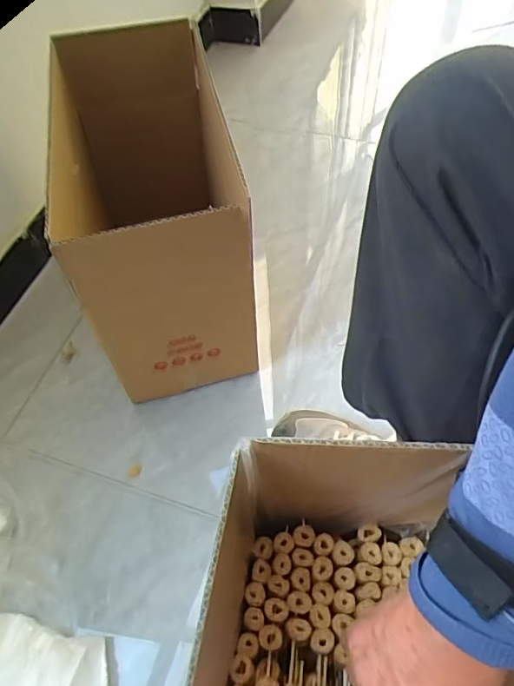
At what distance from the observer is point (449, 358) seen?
1.244 feet

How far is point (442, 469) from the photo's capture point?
13.47 inches

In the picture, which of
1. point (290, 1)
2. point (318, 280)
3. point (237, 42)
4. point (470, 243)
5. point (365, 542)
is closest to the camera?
point (470, 243)

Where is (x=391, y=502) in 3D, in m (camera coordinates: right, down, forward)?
(0.110, 0.131, 0.405)

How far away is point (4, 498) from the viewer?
62.6 cm

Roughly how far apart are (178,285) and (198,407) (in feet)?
0.77

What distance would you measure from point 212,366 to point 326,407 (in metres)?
0.17

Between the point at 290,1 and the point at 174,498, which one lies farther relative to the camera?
the point at 290,1

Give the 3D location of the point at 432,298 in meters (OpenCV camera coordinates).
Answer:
(0.127, -0.032, 0.356)

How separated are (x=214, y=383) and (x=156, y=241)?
1.012ft

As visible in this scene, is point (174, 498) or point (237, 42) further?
point (237, 42)

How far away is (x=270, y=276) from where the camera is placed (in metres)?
0.85

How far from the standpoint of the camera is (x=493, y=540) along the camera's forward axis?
257mm

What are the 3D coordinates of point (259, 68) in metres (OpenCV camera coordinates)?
(0.005, -0.613, 1.100)

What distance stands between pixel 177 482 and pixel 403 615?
0.40 m

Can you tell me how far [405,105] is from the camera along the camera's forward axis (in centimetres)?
30.1

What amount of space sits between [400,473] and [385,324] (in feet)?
0.42

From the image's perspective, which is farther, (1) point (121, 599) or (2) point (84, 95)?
(2) point (84, 95)

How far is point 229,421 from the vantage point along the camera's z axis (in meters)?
0.68

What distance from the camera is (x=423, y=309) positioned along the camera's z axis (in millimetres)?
370

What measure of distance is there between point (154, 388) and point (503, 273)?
1.617 feet

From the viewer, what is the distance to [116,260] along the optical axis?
45.6cm

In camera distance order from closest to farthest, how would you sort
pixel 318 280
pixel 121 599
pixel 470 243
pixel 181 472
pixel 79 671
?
1. pixel 470 243
2. pixel 79 671
3. pixel 121 599
4. pixel 181 472
5. pixel 318 280
